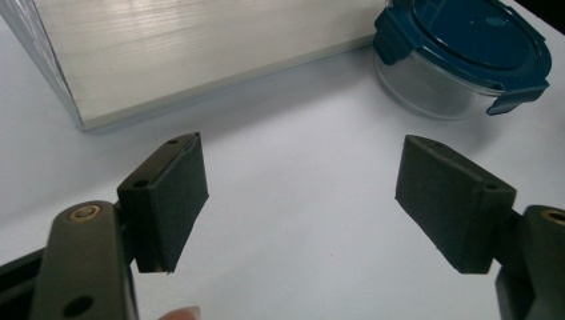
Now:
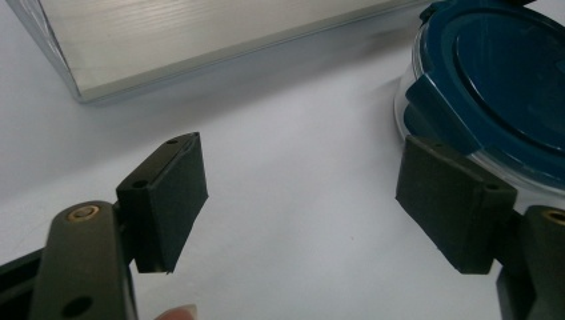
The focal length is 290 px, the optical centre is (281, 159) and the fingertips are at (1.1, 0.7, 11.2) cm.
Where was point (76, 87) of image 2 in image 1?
[79, 117]
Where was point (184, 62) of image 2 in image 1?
[179, 93]
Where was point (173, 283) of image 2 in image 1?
[175, 286]
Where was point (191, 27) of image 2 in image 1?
[186, 61]
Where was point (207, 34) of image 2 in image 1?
[200, 67]
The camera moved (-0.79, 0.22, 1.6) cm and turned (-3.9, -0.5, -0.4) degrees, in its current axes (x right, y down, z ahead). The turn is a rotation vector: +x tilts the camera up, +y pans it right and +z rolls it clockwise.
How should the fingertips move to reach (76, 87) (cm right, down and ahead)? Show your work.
Match in image 1: (79, 117)
Lens distortion: small
Corrected for the turn = (79, 117) rotated by (3.9, 0.5, 0.4) degrees = (81, 96)
Disparity in y = 96 - 87 = 9 px, too small to triangulate
Estimated depth ~ 17.4 cm
Right of the camera = (x - centre x) * depth / focal length = (76 - 281) * 17.4 / 290 = -12.3 cm
Down from the camera = (y - centre y) * depth / focal length = (87 - 159) * 17.4 / 290 = -4.3 cm
From the fingertips = (right, down, depth) - fingertips = (-12.3, -4.3, 17.4) - (1.1, 0.7, 11.2) = (-13.4, -5.0, 6.2) cm
Is that point where the fingertips would close? no
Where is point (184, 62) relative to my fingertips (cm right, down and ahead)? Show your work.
Match in image 1: (179, 93)
Lens distortion: small
Corrected for the turn = (179, 93) rotated by (3.9, 0.5, 0.4) degrees = (181, 71)
Disparity in y = 71 - 62 = 9 px, too small to triangulate
Estimated depth ~ 19.9 cm
Right of the camera = (x - centre x) * depth / focal length = (184 - 281) * 19.9 / 290 = -6.7 cm
Down from the camera = (y - centre y) * depth / focal length = (62 - 159) * 19.9 / 290 = -6.7 cm
From the fingertips = (right, down, depth) - fingertips = (-6.7, -6.7, 19.9) - (1.1, 0.7, 11.2) = (-7.8, -7.4, 8.7) cm
Is that point where the fingertips would close? no
